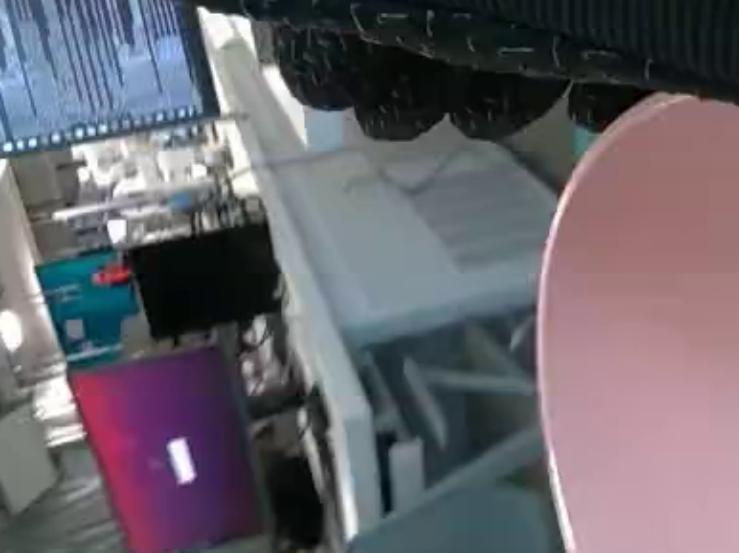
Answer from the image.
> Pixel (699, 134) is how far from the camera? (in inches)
Around 6 in.
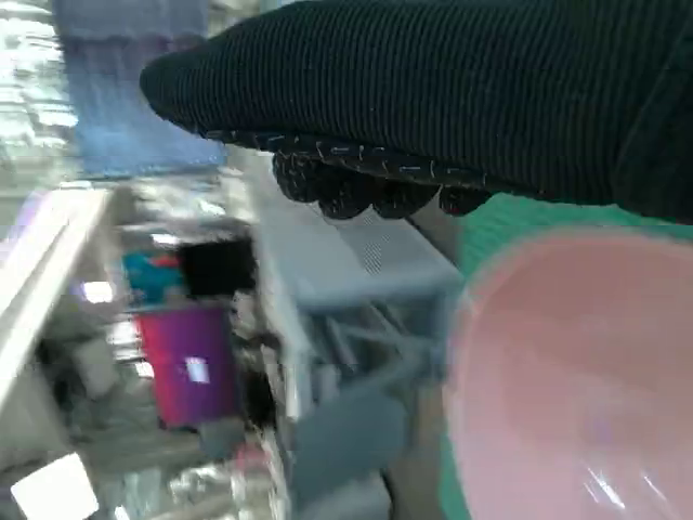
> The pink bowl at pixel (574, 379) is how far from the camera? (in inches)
Around 8 in.
